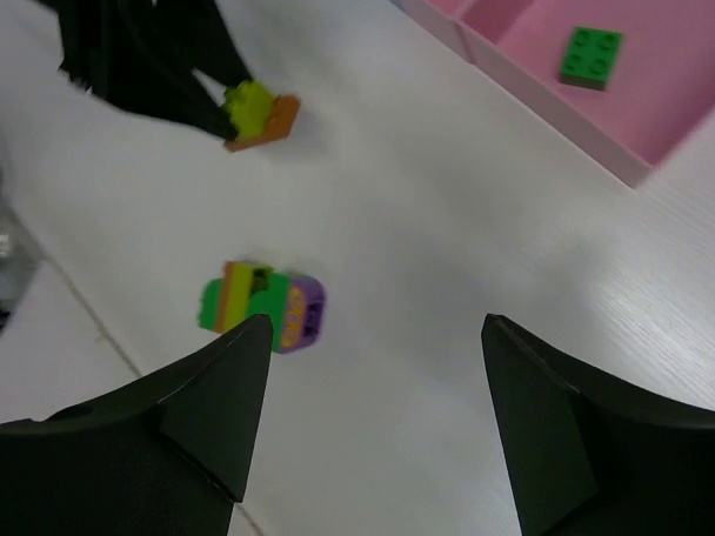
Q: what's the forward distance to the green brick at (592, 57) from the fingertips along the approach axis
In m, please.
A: 0.214 meters
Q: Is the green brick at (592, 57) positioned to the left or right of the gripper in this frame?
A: Right
